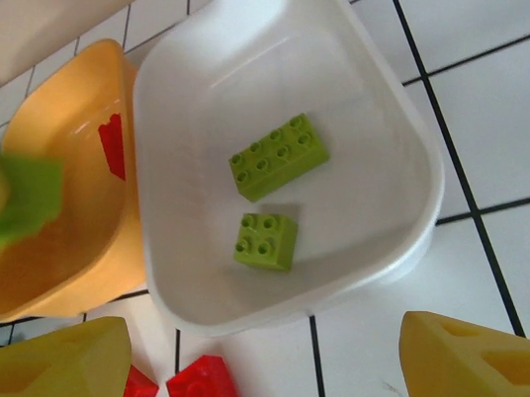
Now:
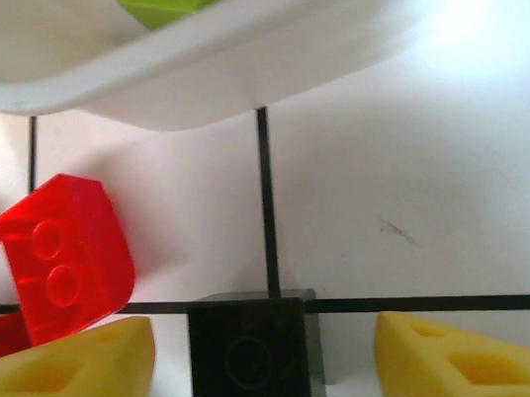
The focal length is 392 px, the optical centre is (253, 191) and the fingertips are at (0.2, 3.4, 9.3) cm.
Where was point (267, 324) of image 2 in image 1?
out of view
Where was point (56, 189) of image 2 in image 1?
[201, 363]
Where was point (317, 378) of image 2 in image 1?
out of view
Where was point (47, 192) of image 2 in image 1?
[195, 365]
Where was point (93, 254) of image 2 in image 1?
out of view
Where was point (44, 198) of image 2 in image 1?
[193, 369]
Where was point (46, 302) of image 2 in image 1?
out of view
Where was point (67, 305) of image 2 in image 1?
out of view
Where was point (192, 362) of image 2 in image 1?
out of view
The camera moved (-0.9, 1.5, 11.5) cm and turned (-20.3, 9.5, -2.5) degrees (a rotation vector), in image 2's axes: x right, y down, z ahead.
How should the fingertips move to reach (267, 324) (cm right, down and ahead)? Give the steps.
Same point in image 1: out of view, so can't triangulate
Depth by eye: about 9.2 cm
Right of the camera = (x - centre x) * depth / focal length = (267 - 253) * 9.2 / 392 = 0.3 cm
Down from the camera = (y - centre y) * depth / focal length = (324 - 191) * 9.2 / 392 = 3.1 cm
From the fingertips = (right, down, depth) - fingertips = (0.3, 3.1, 9.2) - (0.2, 3.4, 9.3) = (0.1, -0.3, -0.1) cm
Between the fingers? yes
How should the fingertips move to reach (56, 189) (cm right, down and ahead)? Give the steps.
Same point in image 1: (201, 363)
Lens distortion: small
With the camera's turn undone = (201, 363) rotated by (20.3, -9.5, 2.5) degrees = (135, 214)
Disparity in x = 135 - 56 = 79 px
Pixels from centre = 135 - 253 = -118 px
Depth = (focal length * move right - pixels from centre * move ahead) / disparity = (392 * (-0.9) - (-118) * 11.5) / 79 = (-352.8 - (-1357)) / 79 = 1004.2 / 79 = 12.7 cm
Right of the camera = (x - centre x) * depth / focal length = (56 - 253) * 12.7 / 392 = -6.4 cm
Down from the camera = (y - centre y) * depth / focal length = (189 - 191) * 12.7 / 392 = -0.1 cm
From the fingertips = (right, down, depth) - fingertips = (-6.4, -0.1, 12.7) - (0.2, 3.4, 9.3) = (-6.6, -3.5, 3.4) cm
Between the fingers? no
